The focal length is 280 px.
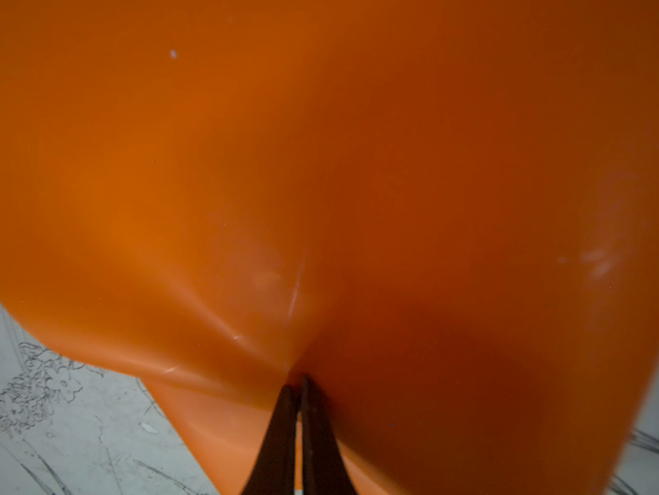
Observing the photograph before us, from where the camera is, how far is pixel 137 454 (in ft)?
0.42

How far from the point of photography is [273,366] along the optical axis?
3.77 inches

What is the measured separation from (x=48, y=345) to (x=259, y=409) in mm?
97

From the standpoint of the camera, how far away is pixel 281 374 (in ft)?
0.32

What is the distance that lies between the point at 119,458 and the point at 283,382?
11.0 centimetres

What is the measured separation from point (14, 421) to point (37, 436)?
1.5 centimetres

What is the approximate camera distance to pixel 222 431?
0.11m

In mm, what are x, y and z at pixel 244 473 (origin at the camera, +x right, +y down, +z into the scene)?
(-35, 86, 113)

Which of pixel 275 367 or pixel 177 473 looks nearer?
pixel 275 367

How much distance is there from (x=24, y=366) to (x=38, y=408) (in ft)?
0.08

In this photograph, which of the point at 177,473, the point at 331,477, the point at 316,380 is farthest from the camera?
the point at 177,473

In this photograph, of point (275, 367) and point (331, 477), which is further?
point (275, 367)

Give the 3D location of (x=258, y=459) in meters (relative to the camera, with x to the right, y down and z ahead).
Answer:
(-0.017, 0.046, 0.064)

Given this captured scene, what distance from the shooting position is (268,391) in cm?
9.9

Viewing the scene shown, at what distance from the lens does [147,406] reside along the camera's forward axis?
117 millimetres

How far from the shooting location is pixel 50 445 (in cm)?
13.8

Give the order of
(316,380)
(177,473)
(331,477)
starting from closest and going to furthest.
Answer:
(331,477)
(316,380)
(177,473)

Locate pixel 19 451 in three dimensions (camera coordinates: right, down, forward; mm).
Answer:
(-181, 112, 145)

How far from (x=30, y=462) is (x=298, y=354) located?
0.629 feet

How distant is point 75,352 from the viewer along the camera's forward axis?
0.11 m

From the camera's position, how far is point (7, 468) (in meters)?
0.15

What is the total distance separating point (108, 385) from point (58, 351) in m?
0.03

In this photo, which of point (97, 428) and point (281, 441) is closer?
point (281, 441)
